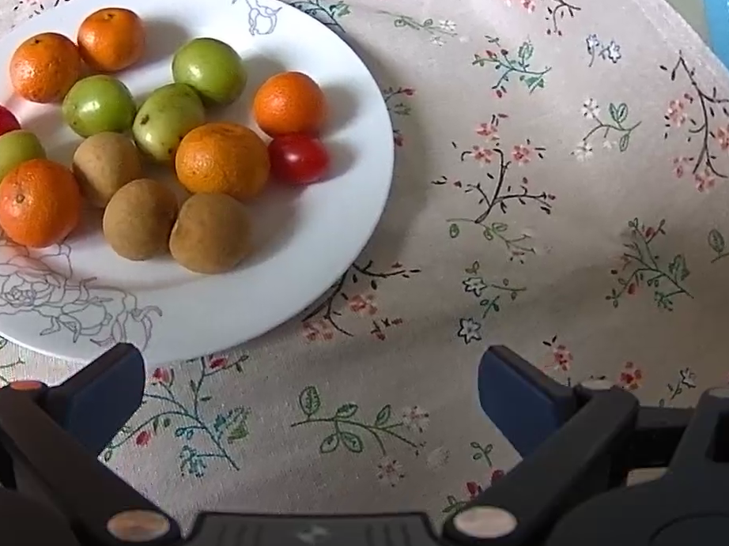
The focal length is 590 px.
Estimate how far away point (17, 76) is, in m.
0.237
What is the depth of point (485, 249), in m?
0.230
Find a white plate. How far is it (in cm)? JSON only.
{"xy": [74, 298], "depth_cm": 19.5}
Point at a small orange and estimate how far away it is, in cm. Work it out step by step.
Location: (220, 156)
Edge pixels: (175, 152), (269, 166)
Apparent size = sqrt((269 - 175)^2 + (166 - 152)^2) = 95 px
True size ≈ 3.5 cm
Distance from the camera = focal length * true size / apparent size = 590 * 3.5 / 95 = 21.7 cm
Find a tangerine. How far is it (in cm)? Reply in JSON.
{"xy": [43, 69], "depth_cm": 23.5}
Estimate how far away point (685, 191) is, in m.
0.209
